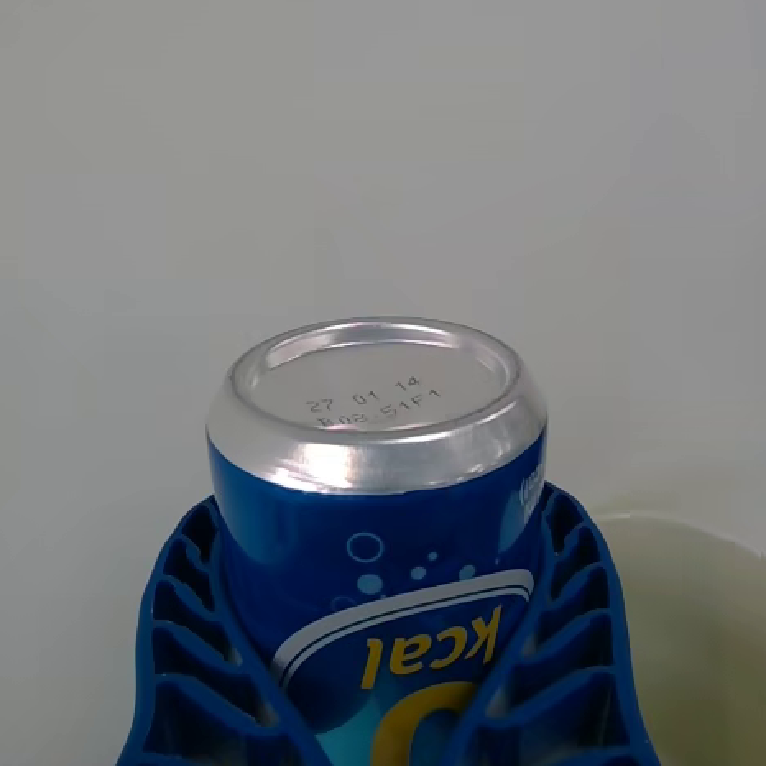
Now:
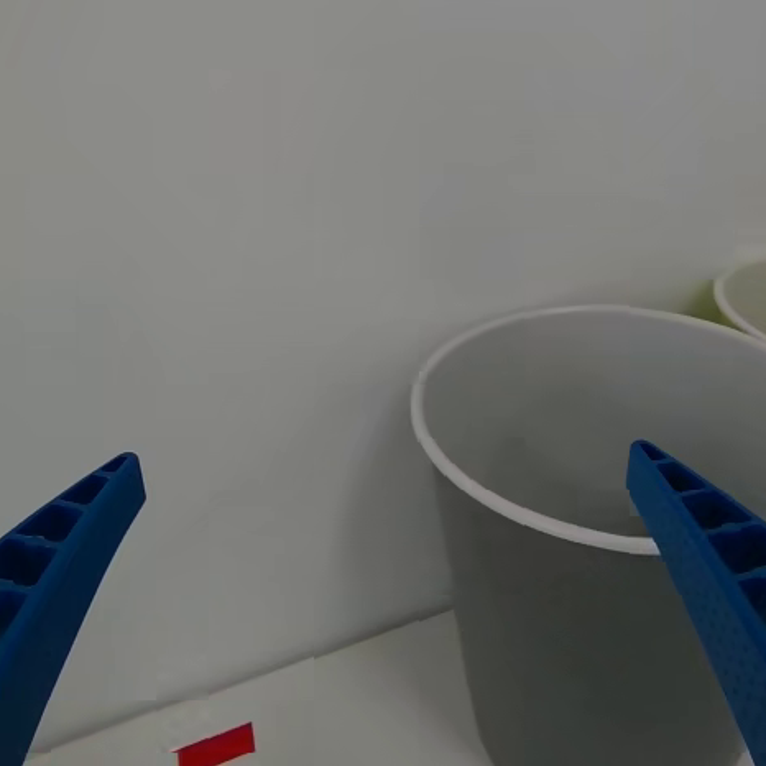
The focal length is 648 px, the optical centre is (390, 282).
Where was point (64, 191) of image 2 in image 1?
out of view
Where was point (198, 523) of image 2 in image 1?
out of view
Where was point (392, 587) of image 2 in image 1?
out of view
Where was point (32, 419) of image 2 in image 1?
out of view
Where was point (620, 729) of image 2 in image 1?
out of view
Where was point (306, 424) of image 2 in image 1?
out of view
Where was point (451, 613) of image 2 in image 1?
out of view
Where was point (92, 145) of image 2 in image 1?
out of view
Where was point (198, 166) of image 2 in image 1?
out of view
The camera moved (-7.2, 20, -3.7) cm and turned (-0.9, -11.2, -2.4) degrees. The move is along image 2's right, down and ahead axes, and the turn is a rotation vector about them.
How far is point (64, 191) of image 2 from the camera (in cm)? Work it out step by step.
Same point in image 1: out of view, so can't triangulate
Depth by eye ≈ 30.3 cm
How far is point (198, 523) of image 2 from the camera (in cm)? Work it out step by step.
Same point in image 1: out of view, so can't triangulate
Depth by eye ≈ 39.2 cm
